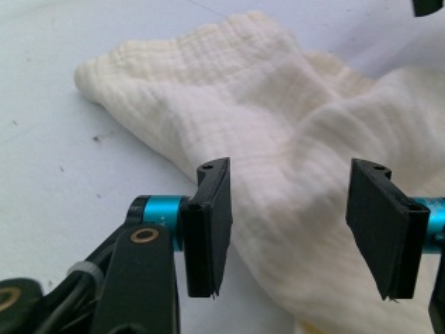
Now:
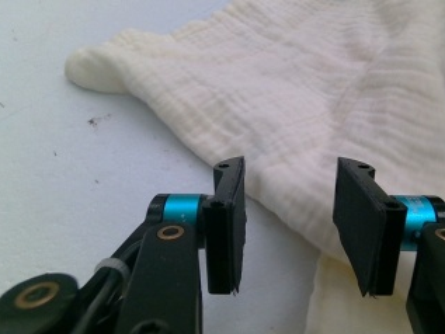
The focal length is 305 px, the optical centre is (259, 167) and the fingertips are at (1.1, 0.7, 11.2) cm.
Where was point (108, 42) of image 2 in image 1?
[106, 58]
